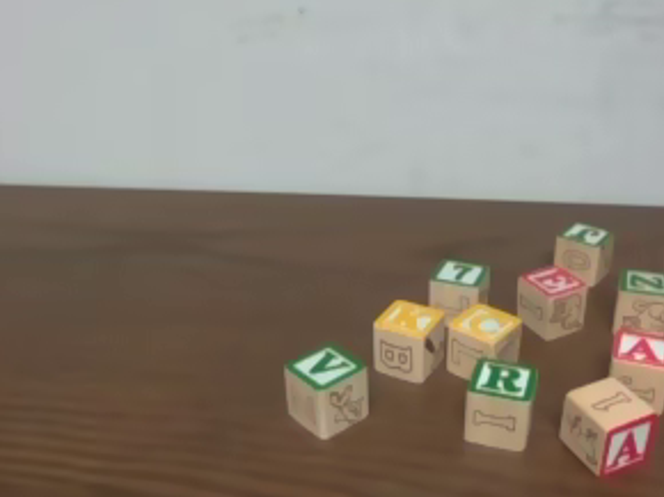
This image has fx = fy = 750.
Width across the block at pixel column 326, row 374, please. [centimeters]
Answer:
Roughly 4.3 centimeters.
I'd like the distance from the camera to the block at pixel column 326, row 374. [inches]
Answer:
14.2 inches from the camera.
